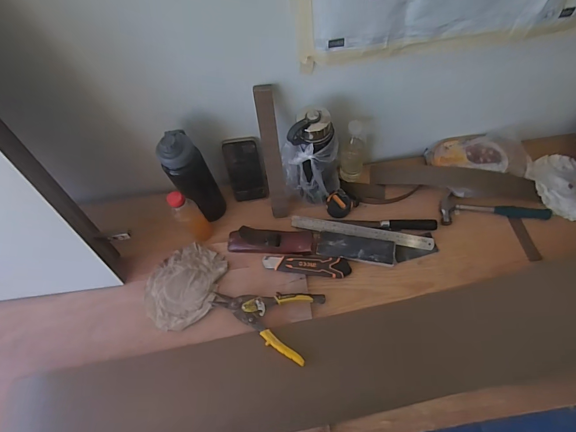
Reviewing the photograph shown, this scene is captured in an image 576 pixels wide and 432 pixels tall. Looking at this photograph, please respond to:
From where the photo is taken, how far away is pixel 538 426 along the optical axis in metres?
1.108

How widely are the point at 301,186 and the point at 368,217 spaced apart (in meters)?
0.186

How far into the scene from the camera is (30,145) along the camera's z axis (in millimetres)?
632

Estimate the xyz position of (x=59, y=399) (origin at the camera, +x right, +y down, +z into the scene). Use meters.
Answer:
(-0.441, 0.357, 0.699)

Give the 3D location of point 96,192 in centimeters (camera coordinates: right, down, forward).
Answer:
(-40.3, -4.9, 75.6)

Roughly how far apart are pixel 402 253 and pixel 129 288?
0.620 meters

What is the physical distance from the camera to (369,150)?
83.1cm

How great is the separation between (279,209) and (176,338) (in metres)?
0.352

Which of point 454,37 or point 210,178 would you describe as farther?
point 210,178

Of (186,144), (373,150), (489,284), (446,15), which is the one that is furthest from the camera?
(373,150)

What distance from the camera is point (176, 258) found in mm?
803

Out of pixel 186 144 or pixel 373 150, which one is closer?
pixel 186 144

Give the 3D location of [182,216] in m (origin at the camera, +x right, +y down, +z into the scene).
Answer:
(-0.217, 0.001, 0.729)

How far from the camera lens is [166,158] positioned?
2.155ft

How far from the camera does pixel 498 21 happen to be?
1.774 feet

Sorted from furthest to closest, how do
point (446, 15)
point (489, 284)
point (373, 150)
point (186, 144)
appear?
point (373, 150) → point (489, 284) → point (186, 144) → point (446, 15)

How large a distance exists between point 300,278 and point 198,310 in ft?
0.742

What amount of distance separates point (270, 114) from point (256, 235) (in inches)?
10.64

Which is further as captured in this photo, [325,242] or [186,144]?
[325,242]

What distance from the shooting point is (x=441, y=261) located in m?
0.758

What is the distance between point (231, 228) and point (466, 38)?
630mm

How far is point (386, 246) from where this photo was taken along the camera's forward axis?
767mm

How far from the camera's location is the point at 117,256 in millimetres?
824
